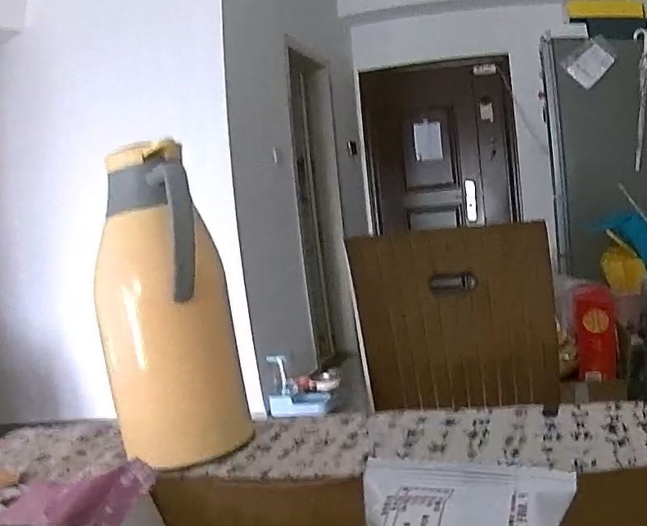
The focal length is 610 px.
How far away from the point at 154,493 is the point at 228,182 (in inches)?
100.06

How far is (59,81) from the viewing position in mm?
3082

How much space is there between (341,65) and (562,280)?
309.7 centimetres

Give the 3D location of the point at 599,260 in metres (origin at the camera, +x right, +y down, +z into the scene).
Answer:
(1.291, -0.051, 2.690)

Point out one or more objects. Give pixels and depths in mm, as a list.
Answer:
- box [618, 525]: 267 mm

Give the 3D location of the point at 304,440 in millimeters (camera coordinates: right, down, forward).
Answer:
(-21, 171, 579)

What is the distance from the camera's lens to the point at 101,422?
0.759 meters

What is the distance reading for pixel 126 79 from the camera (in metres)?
2.941

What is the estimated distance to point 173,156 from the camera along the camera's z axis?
22.14 inches

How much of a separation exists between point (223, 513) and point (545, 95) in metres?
2.929

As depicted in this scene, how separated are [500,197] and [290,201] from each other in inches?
74.53

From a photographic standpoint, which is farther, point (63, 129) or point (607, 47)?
point (63, 129)

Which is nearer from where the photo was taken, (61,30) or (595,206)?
(595,206)

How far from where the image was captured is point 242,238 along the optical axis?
2.890 meters

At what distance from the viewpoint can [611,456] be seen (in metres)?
0.429

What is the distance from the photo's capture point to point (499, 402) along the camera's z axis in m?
1.113

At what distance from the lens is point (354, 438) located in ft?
1.851

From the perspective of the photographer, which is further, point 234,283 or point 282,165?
point 282,165
